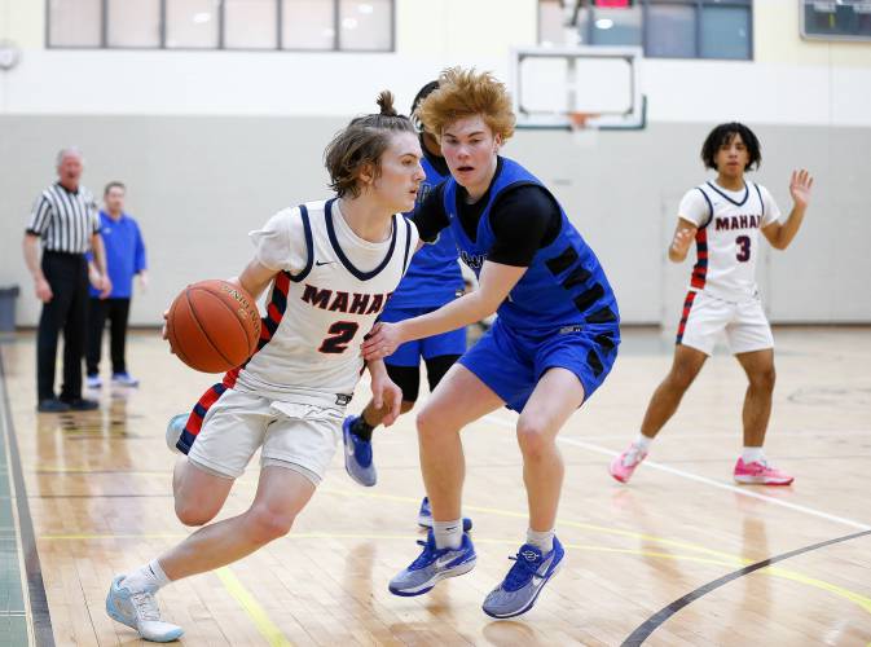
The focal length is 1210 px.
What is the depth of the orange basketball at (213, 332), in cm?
349.8
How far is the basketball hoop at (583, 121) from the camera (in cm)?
1546.1
